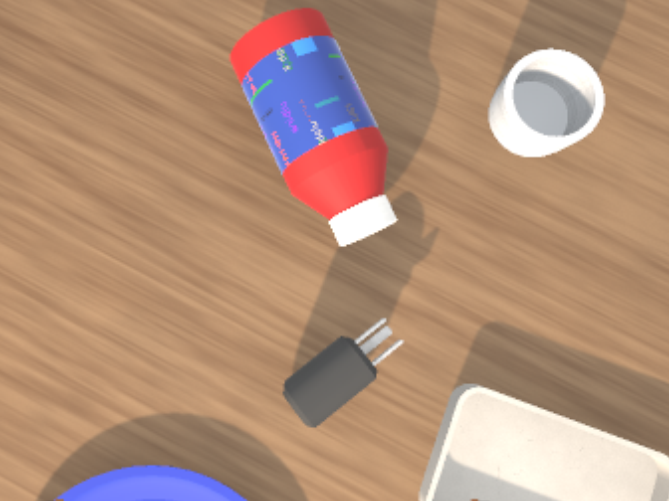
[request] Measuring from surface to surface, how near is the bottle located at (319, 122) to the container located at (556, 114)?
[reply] roughly 6.1 centimeters
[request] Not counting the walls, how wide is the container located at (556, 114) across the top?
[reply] roughly 4.1 centimeters
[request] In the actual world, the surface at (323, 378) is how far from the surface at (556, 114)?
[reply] roughly 18.8 centimeters
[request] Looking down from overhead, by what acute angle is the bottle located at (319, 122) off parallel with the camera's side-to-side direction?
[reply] roughly 65°
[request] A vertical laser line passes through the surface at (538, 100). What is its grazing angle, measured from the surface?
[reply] roughly 90°
